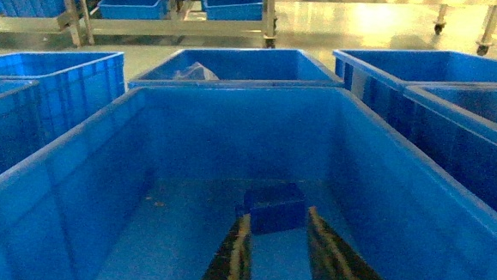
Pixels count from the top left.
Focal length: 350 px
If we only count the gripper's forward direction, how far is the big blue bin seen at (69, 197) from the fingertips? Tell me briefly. About 6.6 inches along the axis.
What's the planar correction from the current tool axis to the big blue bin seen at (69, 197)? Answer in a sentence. Move 6.5 inches to the left and 4.7 inches down.
